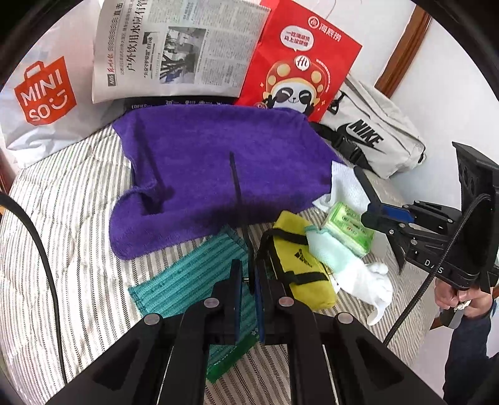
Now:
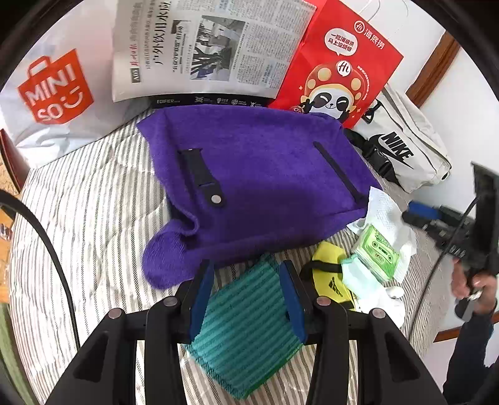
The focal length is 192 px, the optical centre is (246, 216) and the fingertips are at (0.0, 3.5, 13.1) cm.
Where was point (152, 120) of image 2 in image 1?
[125, 119]
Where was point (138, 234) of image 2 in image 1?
[108, 214]
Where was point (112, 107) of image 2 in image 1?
[92, 111]
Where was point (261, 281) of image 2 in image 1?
[219, 250]
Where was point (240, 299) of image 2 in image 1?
[198, 267]
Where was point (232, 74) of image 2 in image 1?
[197, 77]
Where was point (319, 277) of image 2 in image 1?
[282, 245]
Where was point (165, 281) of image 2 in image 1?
[129, 252]
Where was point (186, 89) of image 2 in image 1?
[156, 92]
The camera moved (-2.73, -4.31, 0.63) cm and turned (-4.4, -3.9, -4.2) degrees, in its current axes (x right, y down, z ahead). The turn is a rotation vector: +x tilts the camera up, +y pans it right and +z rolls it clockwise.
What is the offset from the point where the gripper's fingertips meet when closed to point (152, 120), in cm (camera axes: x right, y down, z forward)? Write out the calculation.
In image 1: (125, 119)
Lens distortion: too large to triangulate
Depth ≈ 20.3 cm
Right of the camera ≈ -12.2 cm
Down from the camera ≈ -12.4 cm
Offset = (right, down, depth) − fingertips = (-12.2, -12.4, 20.3) − (0.0, 3.5, 13.1) = (-12.2, -15.9, 7.2) cm
Between the fingers? no
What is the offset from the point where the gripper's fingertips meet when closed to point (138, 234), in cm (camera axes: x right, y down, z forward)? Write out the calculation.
In image 1: (108, 214)
Lens distortion: too large to triangulate
Depth ≈ 17.1 cm
Right of the camera ≈ -11.0 cm
Down from the camera ≈ 1.8 cm
Offset = (right, down, depth) − fingertips = (-11.0, 1.8, 17.1) − (0.0, 3.5, 13.1) = (-11.0, -1.7, 4.0) cm
Between the fingers? no
